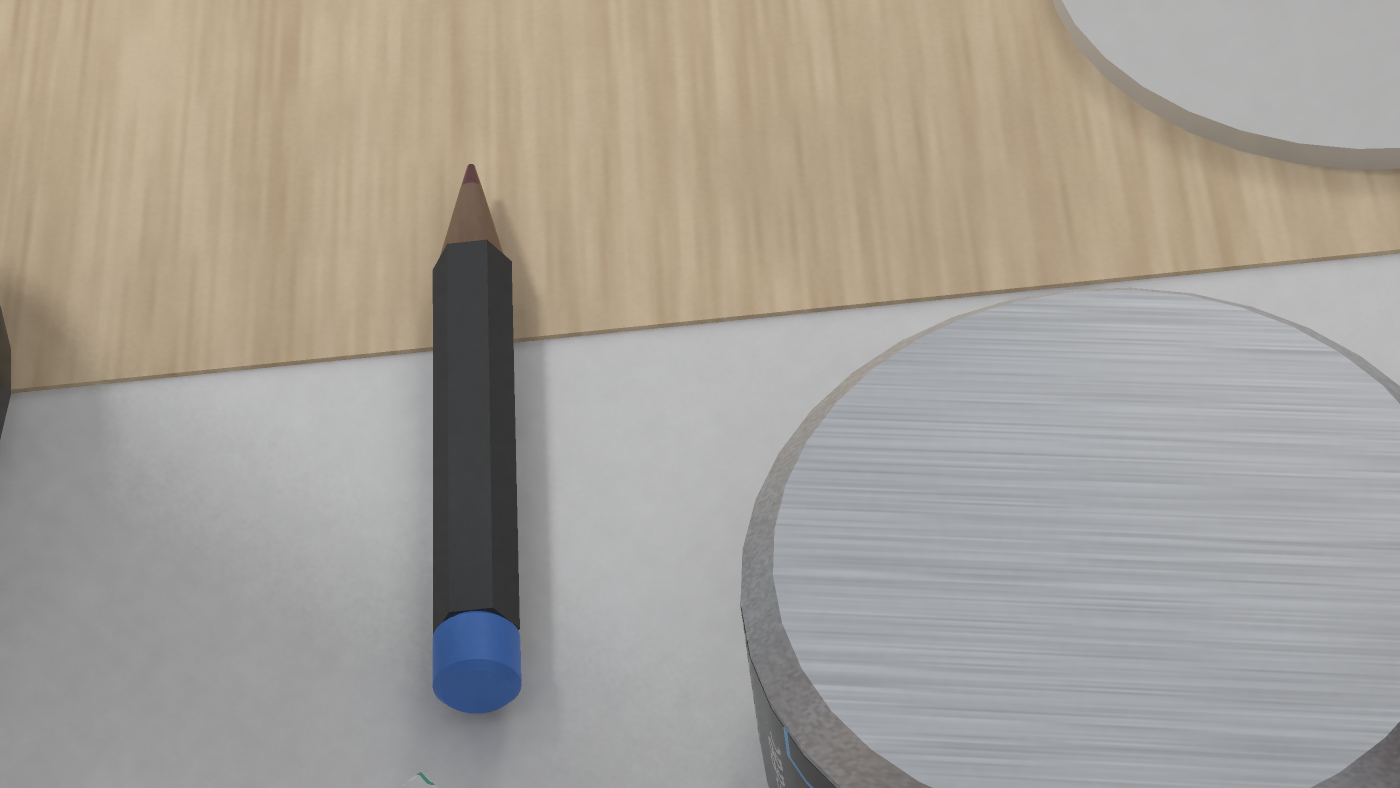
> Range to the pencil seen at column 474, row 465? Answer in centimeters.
42
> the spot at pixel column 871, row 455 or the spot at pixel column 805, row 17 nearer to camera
spot at pixel column 871, row 455
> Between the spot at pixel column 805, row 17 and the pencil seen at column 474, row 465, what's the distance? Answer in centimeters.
10
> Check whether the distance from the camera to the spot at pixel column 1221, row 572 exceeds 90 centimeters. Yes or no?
No.
